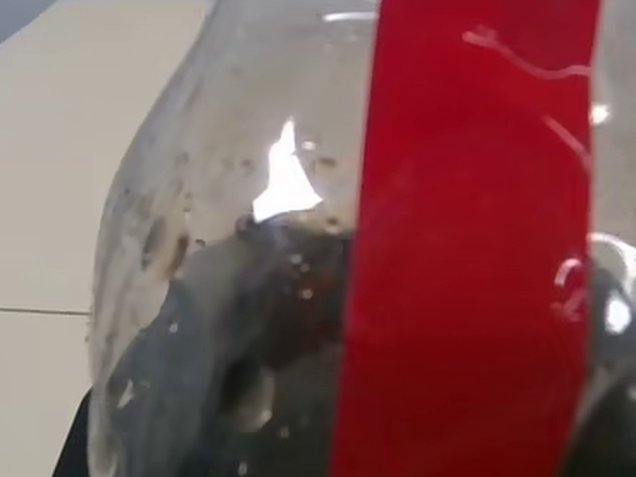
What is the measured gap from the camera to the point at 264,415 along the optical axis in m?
0.06

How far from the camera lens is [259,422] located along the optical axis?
0.206 ft

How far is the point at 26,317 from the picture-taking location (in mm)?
271

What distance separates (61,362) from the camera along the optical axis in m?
0.25

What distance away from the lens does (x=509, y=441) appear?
62mm

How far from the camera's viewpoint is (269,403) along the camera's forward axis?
65 millimetres

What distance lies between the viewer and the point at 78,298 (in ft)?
0.92

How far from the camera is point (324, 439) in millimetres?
62

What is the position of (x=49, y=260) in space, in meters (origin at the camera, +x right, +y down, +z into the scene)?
(-0.119, 0.010, 0.302)

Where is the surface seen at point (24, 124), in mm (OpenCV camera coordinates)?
(-185, -72, 424)

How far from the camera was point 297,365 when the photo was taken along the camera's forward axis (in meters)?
0.07

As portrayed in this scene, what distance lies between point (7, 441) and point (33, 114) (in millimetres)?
272

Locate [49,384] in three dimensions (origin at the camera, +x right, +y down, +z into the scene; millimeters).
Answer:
(-94, 51, 241)
